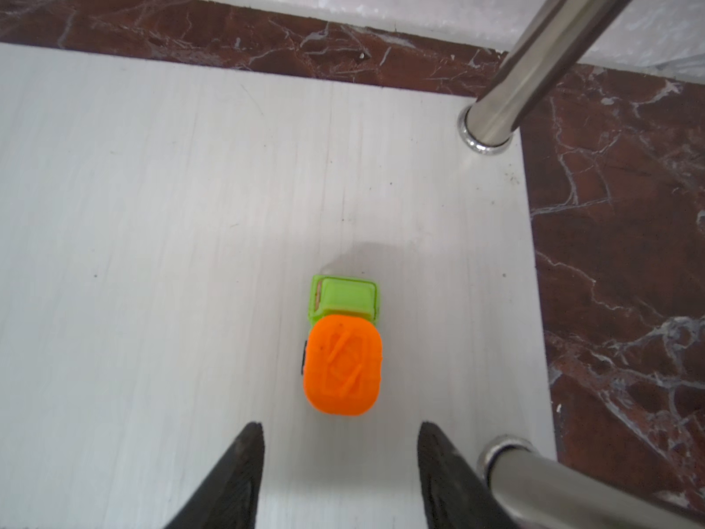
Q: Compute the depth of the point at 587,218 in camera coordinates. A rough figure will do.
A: ~244 mm.
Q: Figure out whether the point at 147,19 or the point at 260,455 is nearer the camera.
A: The point at 260,455.
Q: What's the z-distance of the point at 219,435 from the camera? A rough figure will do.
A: ~116 mm.
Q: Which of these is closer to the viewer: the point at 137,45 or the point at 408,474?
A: The point at 408,474.
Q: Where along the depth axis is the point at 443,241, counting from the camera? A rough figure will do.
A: ~150 mm.
